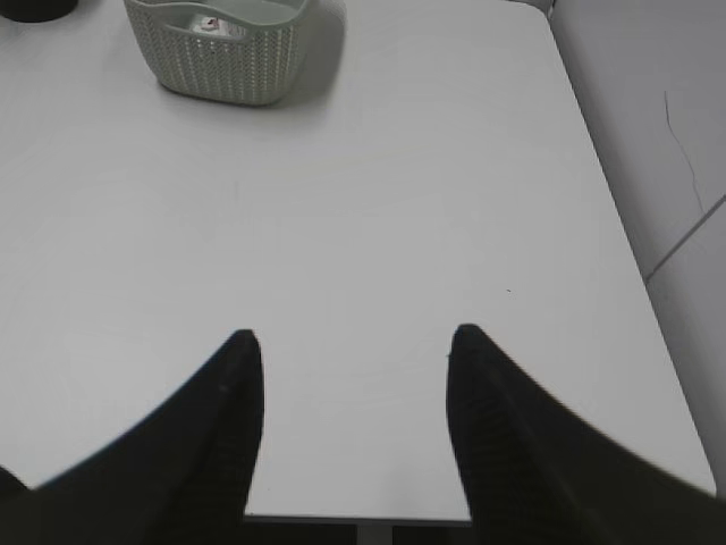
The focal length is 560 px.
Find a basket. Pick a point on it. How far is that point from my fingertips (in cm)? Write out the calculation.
Where the fingertips would meet: at (360, 368), depth ≈ 12.1 cm
Basket: at (247, 63), depth ≈ 45.2 cm
Ahead = object depth - fingertip depth = 45.2 - 12.1 = 33.1 cm
Right of the fingertips ≈ -9.4 cm
Down from the fingertips ≈ -17.8 cm
Distance = sqrt(ahead^2 + right^2 + down^2) = sqrt(33.1^2 + (-9.4)^2 + (-17.8)^2) = 38.7 cm
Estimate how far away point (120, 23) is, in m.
0.547
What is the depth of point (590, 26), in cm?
58.5
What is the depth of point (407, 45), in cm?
58.5
